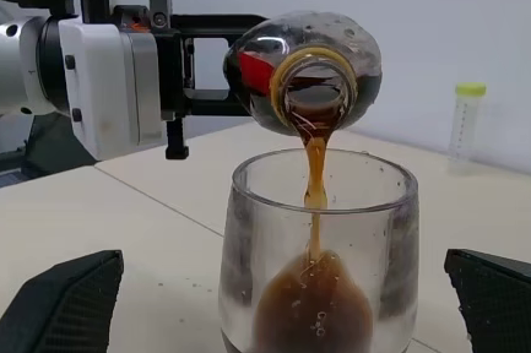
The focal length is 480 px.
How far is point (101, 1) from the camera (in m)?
0.187
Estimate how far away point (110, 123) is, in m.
0.183
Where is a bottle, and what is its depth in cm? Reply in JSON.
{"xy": [303, 71], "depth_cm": 16.1}
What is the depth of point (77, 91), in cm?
18.8
